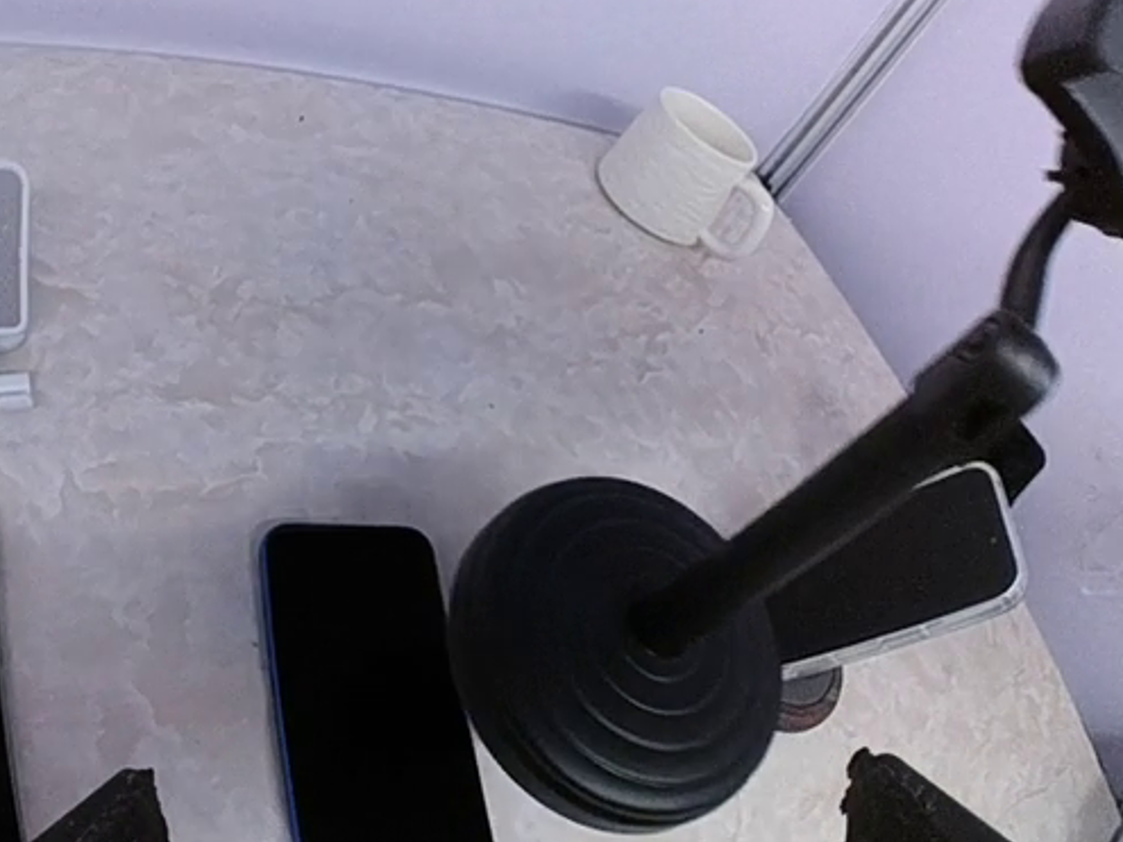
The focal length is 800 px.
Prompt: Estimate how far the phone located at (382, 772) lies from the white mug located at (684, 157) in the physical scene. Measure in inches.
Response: 17.7 in

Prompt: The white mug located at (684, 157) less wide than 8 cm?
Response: Nope

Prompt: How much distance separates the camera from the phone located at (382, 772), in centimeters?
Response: 26.0 cm

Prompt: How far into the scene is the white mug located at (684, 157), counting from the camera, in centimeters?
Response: 53.8 cm

